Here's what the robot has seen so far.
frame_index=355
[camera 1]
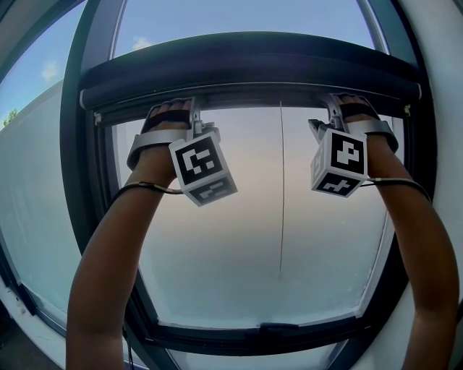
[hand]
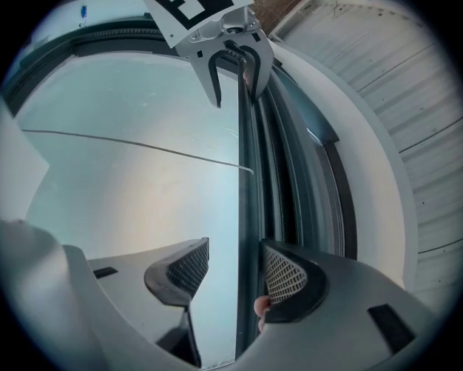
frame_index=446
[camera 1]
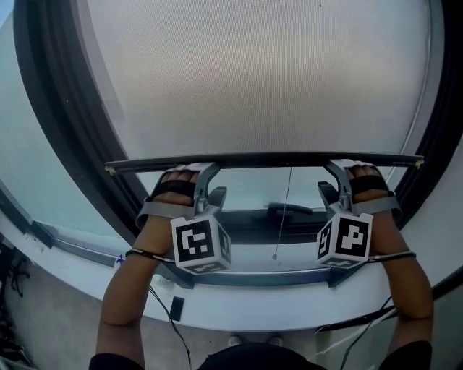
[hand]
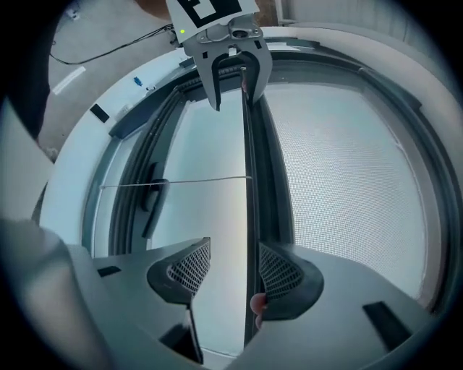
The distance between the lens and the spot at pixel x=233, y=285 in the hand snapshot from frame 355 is 13.8 cm.
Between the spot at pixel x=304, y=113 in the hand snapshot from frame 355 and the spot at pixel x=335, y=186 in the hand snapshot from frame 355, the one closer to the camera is the spot at pixel x=304, y=113 in the hand snapshot from frame 355.
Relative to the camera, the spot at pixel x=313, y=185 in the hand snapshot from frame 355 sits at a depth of 10.4 cm.
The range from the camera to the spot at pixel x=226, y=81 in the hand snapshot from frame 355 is 28.1 cm.
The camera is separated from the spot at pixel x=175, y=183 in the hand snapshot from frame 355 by 15.1 cm.
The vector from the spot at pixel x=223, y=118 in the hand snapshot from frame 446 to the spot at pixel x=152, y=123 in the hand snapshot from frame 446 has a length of 20.4 cm.
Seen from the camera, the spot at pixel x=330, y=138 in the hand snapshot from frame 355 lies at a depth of 58.1 cm.
